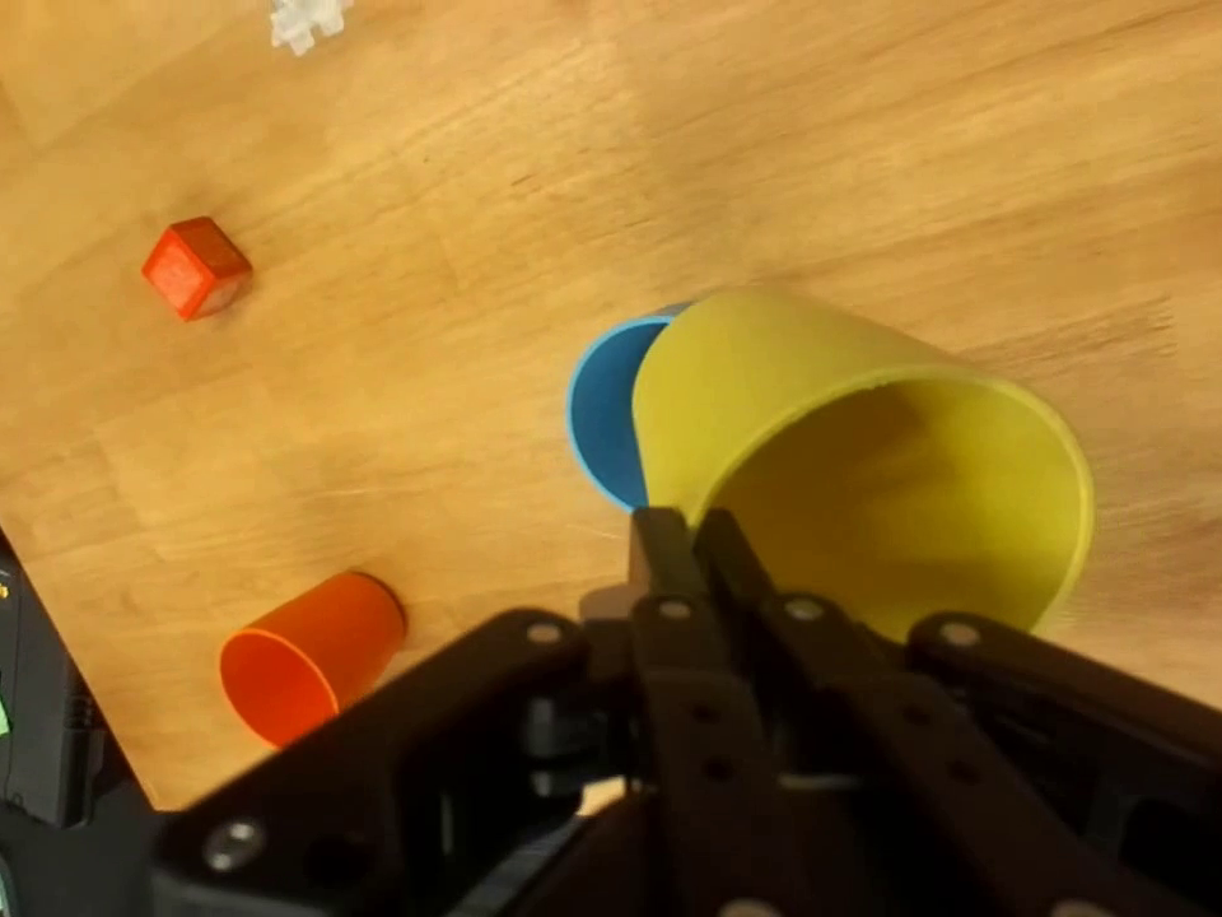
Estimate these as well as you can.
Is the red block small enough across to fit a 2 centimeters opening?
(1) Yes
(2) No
2
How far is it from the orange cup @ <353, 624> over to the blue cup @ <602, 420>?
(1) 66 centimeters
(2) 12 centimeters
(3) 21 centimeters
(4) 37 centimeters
3
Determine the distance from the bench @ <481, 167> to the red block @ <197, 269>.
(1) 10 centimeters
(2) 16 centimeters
2
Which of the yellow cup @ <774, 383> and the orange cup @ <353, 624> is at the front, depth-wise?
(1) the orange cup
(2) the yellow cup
2
